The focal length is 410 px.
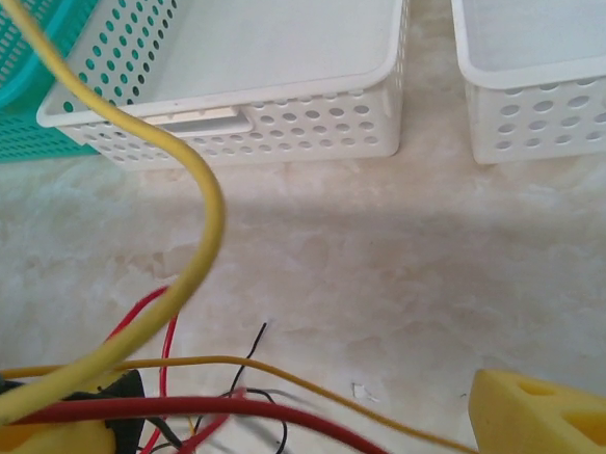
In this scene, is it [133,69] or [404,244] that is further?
[133,69]

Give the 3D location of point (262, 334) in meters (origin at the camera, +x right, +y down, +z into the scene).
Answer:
(-0.025, 0.066, 0.249)

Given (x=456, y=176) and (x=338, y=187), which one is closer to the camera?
(x=456, y=176)

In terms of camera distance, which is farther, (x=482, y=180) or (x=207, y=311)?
(x=207, y=311)

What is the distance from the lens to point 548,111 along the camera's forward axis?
0.199 meters

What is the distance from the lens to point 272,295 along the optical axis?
259mm

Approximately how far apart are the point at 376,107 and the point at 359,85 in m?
0.026

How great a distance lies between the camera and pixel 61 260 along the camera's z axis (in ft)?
1.102

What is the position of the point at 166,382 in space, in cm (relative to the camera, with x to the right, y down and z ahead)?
(-8.6, 9.8, 25.5)

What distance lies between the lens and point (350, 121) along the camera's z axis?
0.797ft

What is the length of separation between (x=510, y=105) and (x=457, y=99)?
90mm

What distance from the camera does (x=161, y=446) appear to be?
235 millimetres

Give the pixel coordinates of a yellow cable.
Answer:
(210, 206)

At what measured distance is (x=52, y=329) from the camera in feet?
1.002

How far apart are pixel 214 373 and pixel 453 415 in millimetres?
138

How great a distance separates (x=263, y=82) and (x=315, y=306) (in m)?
0.204

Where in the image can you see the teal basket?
(8, 82)

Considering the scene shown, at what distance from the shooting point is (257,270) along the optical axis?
271mm

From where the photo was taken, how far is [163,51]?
0.404 m
